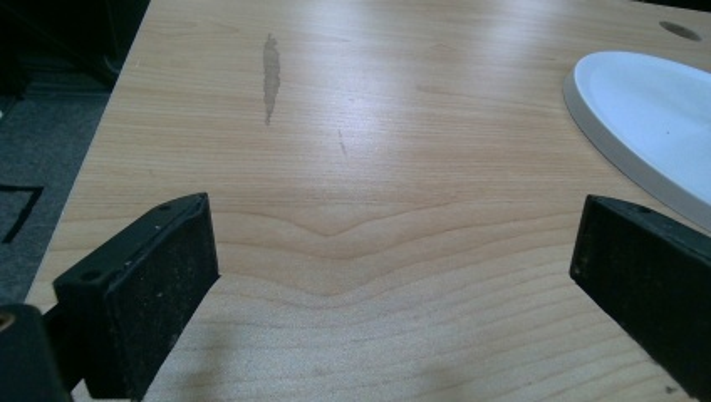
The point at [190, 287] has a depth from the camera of 80 mm.
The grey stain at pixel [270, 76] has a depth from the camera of 205 mm.
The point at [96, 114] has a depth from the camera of 1142 mm.
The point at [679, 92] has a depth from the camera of 272 mm.
